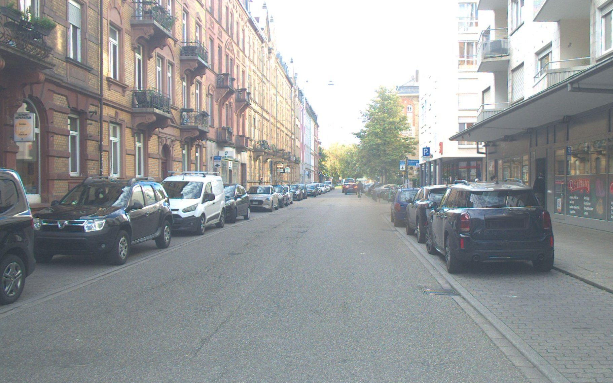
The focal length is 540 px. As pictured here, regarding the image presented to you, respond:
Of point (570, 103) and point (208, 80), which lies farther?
point (208, 80)

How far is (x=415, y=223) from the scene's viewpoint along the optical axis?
15.8 metres

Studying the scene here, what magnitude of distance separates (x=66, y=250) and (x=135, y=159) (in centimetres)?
1388

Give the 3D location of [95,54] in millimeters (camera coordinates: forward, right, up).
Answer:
(20002, -7705, 4793)

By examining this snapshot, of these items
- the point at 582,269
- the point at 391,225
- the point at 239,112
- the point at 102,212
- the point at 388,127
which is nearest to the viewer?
the point at 582,269

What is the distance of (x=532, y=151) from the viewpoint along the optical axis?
21.3 metres

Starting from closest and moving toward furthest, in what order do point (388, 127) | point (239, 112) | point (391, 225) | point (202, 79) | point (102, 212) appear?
1. point (102, 212)
2. point (391, 225)
3. point (202, 79)
4. point (239, 112)
5. point (388, 127)

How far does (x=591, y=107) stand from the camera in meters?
15.6

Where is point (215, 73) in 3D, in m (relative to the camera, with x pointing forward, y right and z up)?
(36.93, -6.14, 7.61)

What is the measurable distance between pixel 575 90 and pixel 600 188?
4.27 m

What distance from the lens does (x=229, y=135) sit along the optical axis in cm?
3911

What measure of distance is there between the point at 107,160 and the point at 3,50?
8.10 metres

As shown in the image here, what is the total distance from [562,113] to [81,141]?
1629cm

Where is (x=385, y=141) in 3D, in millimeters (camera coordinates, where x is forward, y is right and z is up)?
(64284, 9334, 5662)

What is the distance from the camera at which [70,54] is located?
18615 mm

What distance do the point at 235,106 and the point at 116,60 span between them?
2096 cm

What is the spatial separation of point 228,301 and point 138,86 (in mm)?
19329

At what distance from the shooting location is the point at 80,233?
10248 millimetres

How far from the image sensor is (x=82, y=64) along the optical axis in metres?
18.8

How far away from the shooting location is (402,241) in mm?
14725

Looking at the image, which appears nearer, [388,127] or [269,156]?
[269,156]

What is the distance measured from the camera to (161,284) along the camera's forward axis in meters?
8.53

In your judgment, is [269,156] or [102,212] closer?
[102,212]
